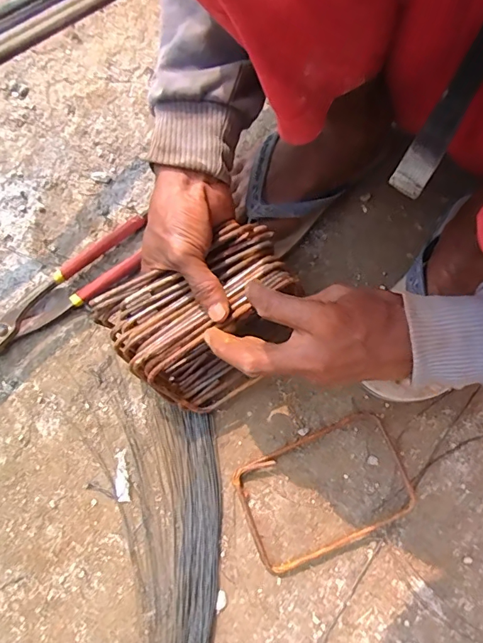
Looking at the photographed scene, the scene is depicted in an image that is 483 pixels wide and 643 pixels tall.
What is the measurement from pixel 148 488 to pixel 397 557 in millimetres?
233

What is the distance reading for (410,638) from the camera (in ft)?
1.26

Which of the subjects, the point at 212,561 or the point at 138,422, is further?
the point at 138,422

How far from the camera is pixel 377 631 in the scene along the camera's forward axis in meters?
0.39

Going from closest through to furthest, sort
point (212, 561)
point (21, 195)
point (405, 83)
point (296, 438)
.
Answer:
point (405, 83) < point (212, 561) < point (296, 438) < point (21, 195)

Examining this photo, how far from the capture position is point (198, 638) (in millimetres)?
374

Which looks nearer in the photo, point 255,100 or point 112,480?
point 255,100

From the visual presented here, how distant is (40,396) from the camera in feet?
1.48

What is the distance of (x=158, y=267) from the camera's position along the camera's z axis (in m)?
0.36

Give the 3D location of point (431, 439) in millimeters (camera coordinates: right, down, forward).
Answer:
(181, 112, 430)

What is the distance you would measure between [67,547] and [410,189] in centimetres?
41.8

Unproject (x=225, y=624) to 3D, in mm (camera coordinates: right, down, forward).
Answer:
(-14, 260, 388)

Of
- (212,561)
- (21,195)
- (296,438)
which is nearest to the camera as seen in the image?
(212,561)

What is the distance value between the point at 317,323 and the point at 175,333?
0.12 metres

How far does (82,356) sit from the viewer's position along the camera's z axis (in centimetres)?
46.0

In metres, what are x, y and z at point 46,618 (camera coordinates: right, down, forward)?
(-0.170, 0.260, 0.395)

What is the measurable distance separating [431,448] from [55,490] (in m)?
0.36

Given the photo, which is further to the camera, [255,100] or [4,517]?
[4,517]

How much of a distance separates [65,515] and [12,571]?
0.206 ft

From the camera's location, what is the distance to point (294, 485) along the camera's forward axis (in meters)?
0.42

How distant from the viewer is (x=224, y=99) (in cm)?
34.8

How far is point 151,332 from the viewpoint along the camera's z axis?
37.1 cm

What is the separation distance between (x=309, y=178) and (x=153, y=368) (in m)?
0.24
